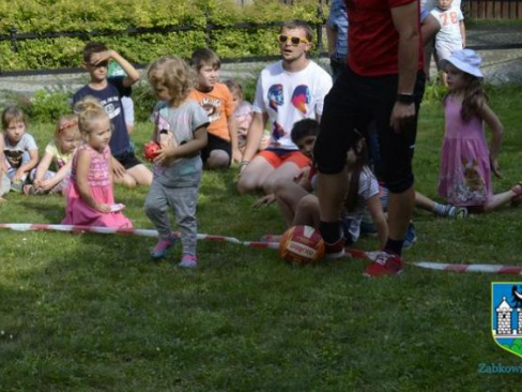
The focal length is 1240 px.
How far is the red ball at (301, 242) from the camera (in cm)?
741.0
